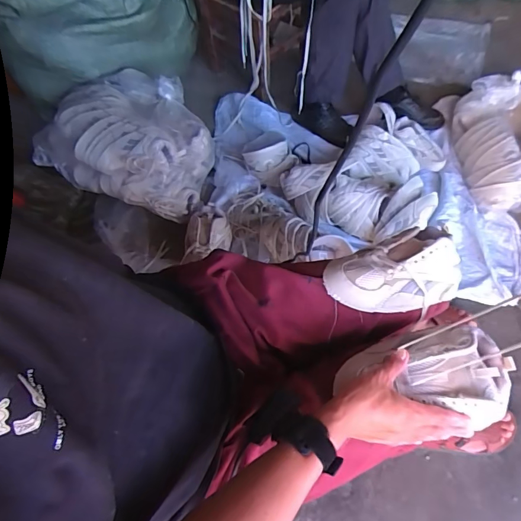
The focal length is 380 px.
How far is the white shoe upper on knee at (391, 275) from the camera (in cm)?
54.8
